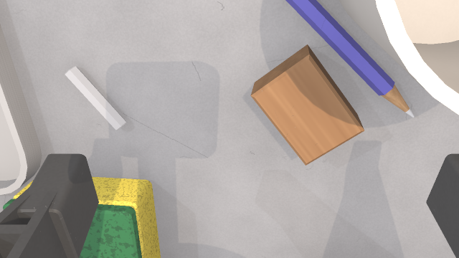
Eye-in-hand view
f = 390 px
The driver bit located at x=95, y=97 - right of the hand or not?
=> No
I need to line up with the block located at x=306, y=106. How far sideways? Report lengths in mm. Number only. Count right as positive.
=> 18
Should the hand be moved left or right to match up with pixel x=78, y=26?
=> left
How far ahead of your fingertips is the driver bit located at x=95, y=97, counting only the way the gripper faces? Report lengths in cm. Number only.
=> 6.3
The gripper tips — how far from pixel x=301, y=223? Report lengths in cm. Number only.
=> 8.5
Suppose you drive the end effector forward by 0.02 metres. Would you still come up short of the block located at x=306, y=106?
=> Yes
